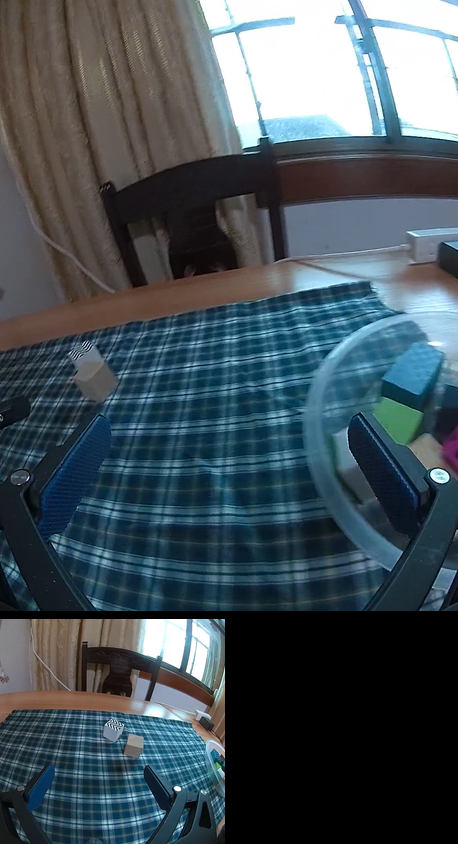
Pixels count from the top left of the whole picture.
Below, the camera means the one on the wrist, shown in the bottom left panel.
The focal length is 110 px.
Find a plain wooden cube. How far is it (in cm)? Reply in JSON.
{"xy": [134, 745], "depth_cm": 17.8}
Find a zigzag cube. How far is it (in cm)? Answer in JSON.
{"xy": [114, 730], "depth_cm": 20.3}
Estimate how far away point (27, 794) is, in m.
0.06
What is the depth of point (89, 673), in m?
0.54
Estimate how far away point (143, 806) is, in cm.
12.4
